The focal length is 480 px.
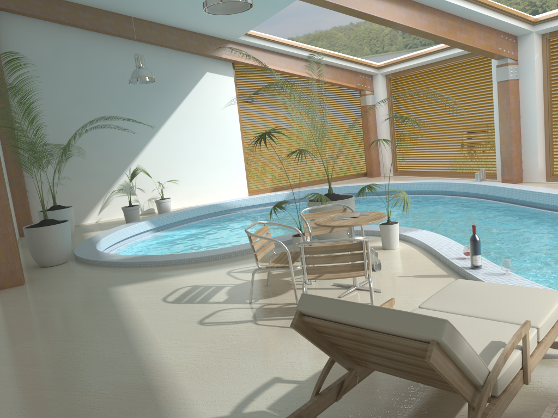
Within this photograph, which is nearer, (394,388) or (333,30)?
(394,388)

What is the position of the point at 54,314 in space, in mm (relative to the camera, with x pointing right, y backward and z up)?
(-2354, -5074, -1113)

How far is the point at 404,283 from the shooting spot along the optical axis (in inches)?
189

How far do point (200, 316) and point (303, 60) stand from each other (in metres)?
10.4

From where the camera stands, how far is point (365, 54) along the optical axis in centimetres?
1921

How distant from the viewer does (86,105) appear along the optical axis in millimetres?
11491

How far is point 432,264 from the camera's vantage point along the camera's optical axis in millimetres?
5332

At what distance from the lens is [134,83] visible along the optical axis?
9.58m

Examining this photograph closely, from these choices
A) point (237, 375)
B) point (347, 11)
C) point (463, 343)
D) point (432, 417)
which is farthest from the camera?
point (347, 11)

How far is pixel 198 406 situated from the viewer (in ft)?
9.77

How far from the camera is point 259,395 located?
9.89 ft

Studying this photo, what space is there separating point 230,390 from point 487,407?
1.63 m

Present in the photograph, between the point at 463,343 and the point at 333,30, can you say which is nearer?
the point at 463,343

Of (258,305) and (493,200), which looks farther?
(493,200)

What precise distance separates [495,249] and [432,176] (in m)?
6.94

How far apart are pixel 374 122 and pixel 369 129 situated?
27 cm

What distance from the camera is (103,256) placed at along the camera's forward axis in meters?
7.39

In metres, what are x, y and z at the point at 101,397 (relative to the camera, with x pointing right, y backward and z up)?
(-1.18, -3.22, -1.26)

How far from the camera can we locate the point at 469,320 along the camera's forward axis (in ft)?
8.92

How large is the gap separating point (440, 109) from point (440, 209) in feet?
13.7

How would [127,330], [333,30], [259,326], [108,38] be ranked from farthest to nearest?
[333,30] → [108,38] → [127,330] → [259,326]

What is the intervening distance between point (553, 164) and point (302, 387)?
9.18 metres

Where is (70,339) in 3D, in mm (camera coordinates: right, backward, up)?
(-1862, -4316, -1171)
